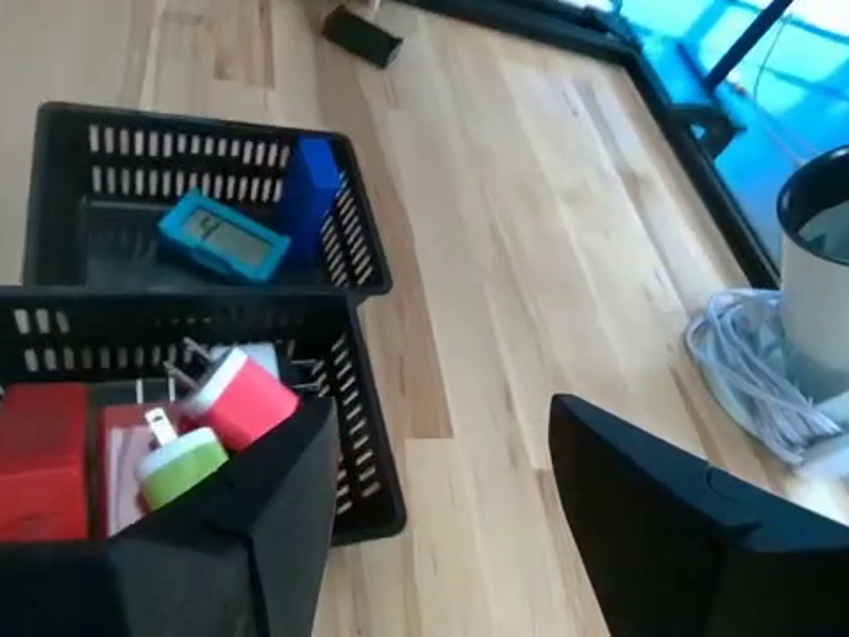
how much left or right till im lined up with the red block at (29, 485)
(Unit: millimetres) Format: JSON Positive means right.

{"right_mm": -121}

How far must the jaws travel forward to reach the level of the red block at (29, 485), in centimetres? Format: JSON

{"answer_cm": 4.5}

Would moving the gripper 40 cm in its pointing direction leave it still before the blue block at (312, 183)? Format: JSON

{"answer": false}

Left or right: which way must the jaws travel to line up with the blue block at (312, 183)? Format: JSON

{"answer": "left"}

